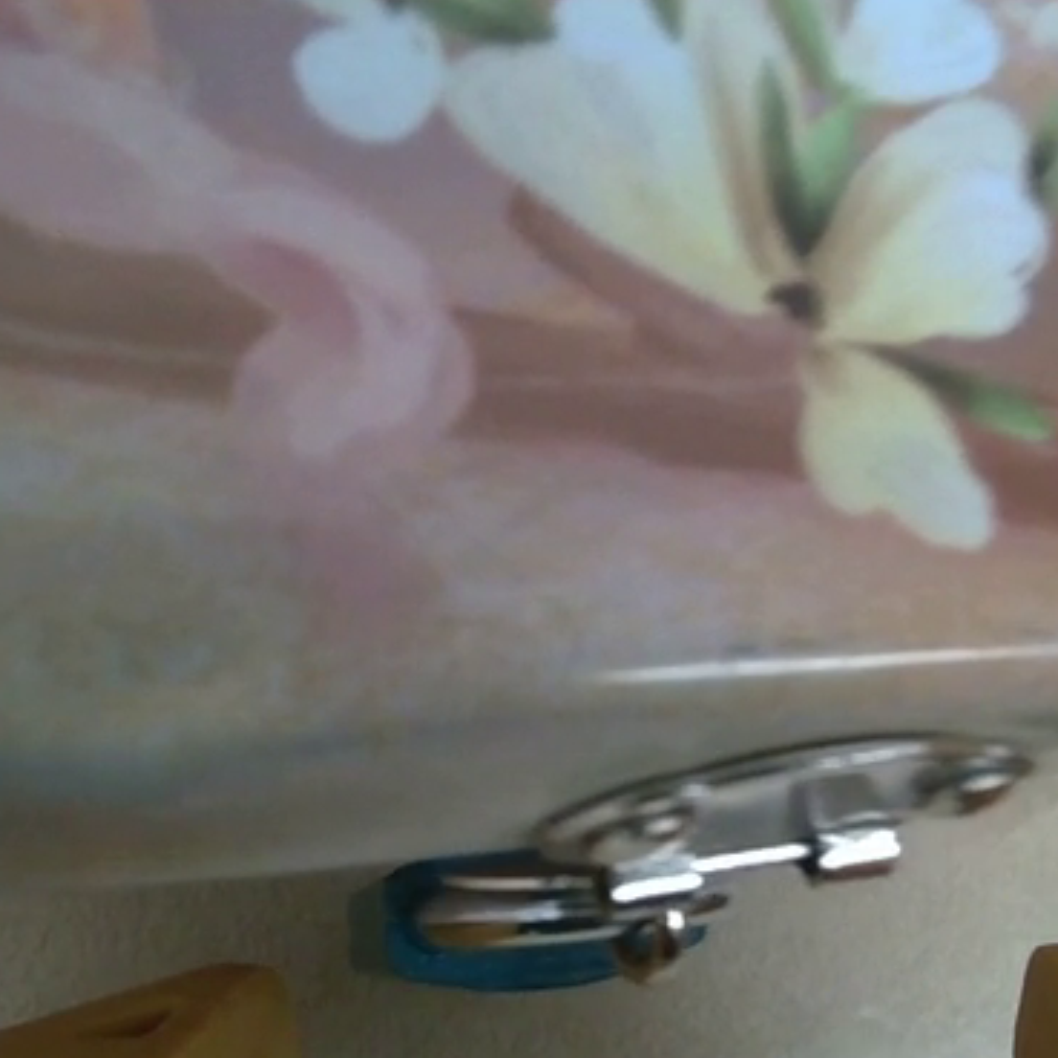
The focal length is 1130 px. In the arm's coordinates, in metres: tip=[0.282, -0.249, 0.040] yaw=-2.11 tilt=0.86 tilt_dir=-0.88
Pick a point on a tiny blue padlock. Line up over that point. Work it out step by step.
Tiny blue padlock: at (481, 935)
Spot straight below the gripper: (566, 999)
Offset right in the image ≈ -0.016 m
Offset up in the image ≈ 0.005 m
Image right, in the arm's axes = (cos(yaw), sin(yaw)) = (cos(-2.11), sin(-2.11)) = (-0.513, -0.858)
Image up, in the arm's axes = (-sin(yaw), cos(yaw)) = (0.858, -0.513)
Move = offset right × image right + offset up × image up = -0.016 × (-0.513, -0.858) + 0.005 × (0.858, -0.513) = (0.012, 0.011) m
Goal = tip + move = (0.282, -0.249) + (0.012, 0.011) = (0.294, -0.238) m
Distance to move = √(0.012² + 0.011²) = 0.016 m
Lined up already (within 0.02 m)? 0.016 < 0.02, so yes
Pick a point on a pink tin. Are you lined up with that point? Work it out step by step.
Pink tin: at (590, 343)
Spot straight below the gripper: (566, 999)
Offset right in the image ≈ -0.027 m (measured in the arm's xy plane; from this camera angle, the point appears right of the landing spot)
Offset up in the image ≈ 0.021 m
Image right, in the arm's axes = (cos(yaw), sin(yaw)) = (cos(-2.11), sin(-2.11)) = (-0.513, -0.858)
Image up, in the arm's axes = (-sin(yaw), cos(yaw)) = (0.858, -0.513)
Move = offset right × image right + offset up × image up = -0.027 × (-0.513, -0.858) + 0.021 × (0.858, -0.513) = (0.032, 0.012) m
Goal = tip + move = (0.282, -0.249) + (0.032, 0.012) = (0.314, -0.237) m
Distance to move = √(0.032² + 0.012²) = 0.034 m
Lined up (within 0.02 m)? 0.034 ≥ 0.02, so no
